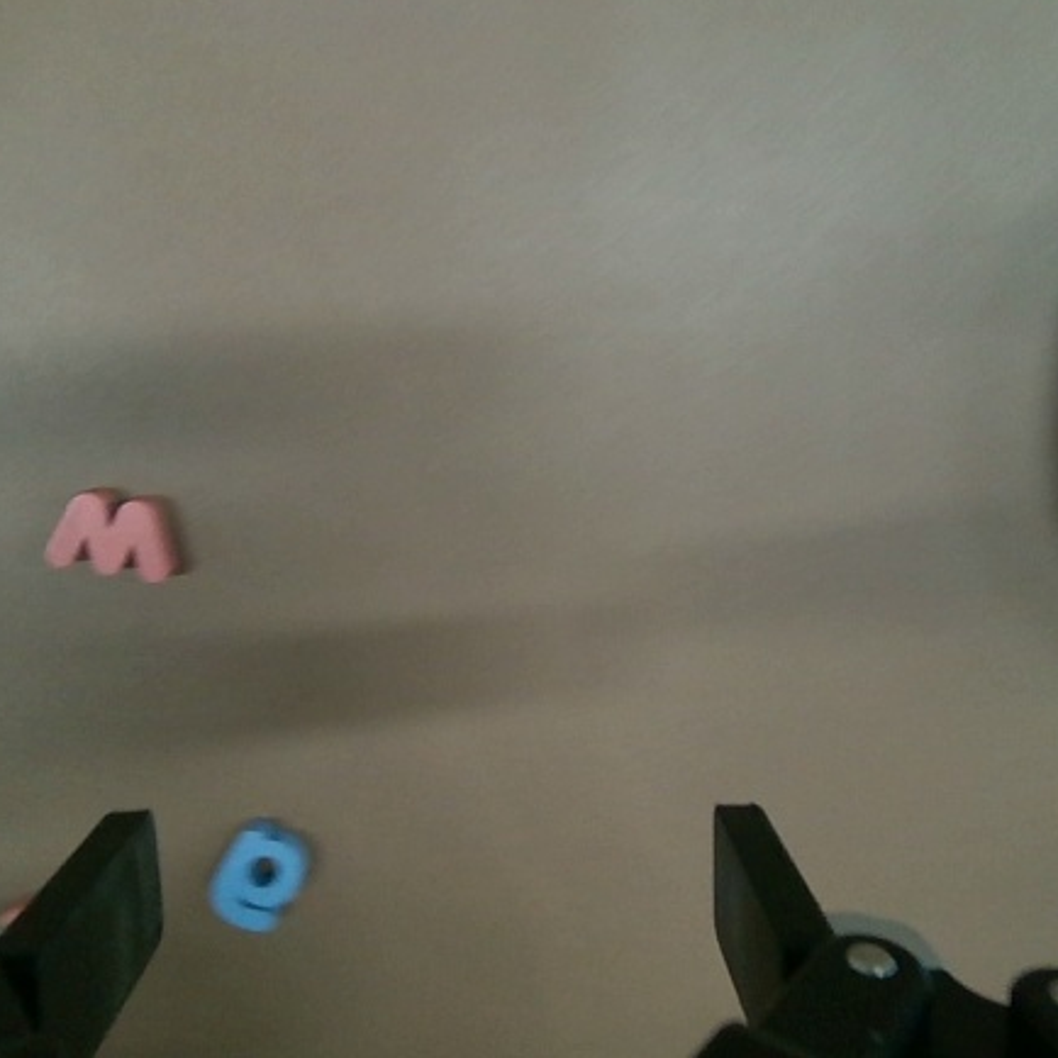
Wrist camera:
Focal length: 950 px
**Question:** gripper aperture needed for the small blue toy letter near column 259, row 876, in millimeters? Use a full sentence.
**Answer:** Side to side, the width of the small blue toy letter near column 259, row 876 is about 25mm.

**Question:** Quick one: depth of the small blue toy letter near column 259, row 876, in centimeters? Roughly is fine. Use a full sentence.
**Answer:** The depth of the small blue toy letter near column 259, row 876 is 30cm.

